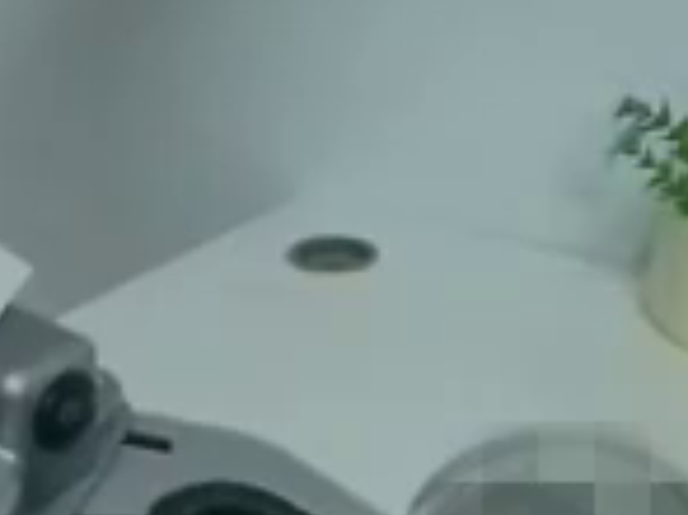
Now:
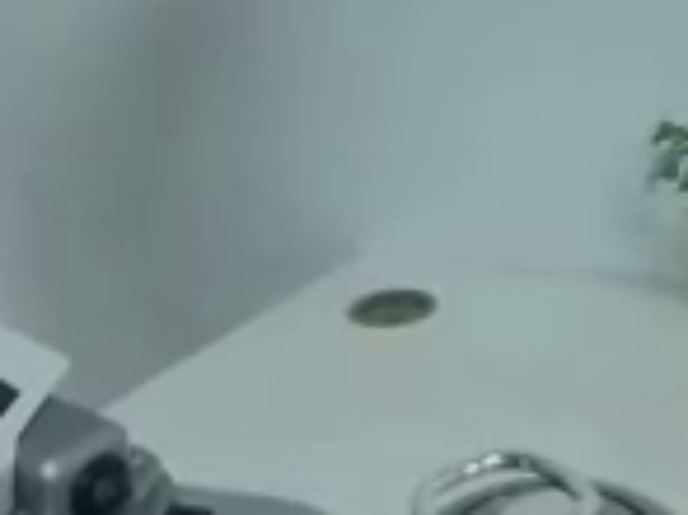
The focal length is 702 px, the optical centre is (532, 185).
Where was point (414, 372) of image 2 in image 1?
[355, 320]
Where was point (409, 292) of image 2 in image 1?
[350, 240]
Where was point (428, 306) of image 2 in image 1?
[369, 256]
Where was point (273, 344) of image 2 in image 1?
[209, 281]
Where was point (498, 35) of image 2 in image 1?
out of view
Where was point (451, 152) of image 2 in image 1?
[407, 104]
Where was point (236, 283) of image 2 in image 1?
[168, 216]
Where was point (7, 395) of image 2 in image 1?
out of view
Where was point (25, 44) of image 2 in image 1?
out of view
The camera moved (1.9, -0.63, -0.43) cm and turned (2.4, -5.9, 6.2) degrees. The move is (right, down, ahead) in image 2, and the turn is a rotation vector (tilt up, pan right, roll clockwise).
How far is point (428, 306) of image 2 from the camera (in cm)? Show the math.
Match in image 1: (369, 256)
Lens distortion: small
Corrected for the turn = (369, 256) rotated by (-2.4, 5.9, -6.2) degrees = (453, 297)
Parallax in x = 453 - 428 = 25 px
Pixels from centre = 453 - 532 = -79 px
Depth = (focal length * move right - pixels from centre * move ahead) / parallax = (702 * 1.9 - (-79) * (-0.43)) / 25 = (1333.8 - 33.97) / 25 = 1299.83 / 25 = 52.0 cm
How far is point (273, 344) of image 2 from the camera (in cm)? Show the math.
Match in image 1: (209, 281)
Lens distortion: too large to triangulate
Depth ≈ 47.7 cm
